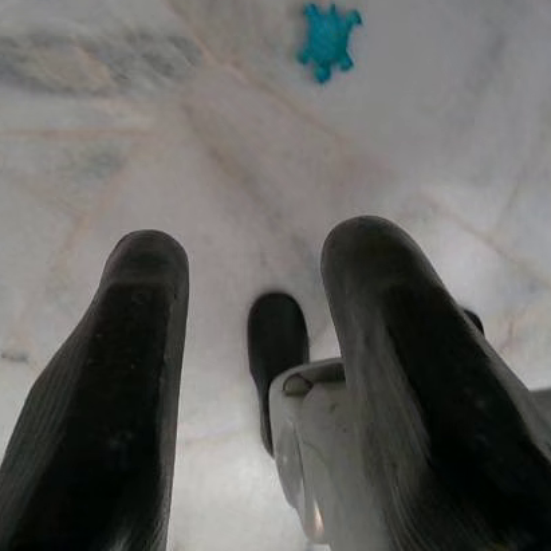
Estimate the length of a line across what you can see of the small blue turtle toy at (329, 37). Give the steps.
Actual size ≈ 9.2 cm
Endpoints: (324, 82), (334, 4)
Size in the image = √((334 - 324)² + (82 - 4)²) = 79 px
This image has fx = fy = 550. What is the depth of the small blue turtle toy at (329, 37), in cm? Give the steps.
Depth = focal length × actual size / size in the image = 550 × 9.2 / 79 = 64.1 cm
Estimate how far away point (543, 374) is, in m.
0.65
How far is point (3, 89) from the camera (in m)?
0.64
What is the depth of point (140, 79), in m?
0.64
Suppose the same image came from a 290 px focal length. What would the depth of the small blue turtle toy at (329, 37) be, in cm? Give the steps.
Depth = focal length × actual size / size in the image = 290 × 9.2 / 79 = 33.8 cm
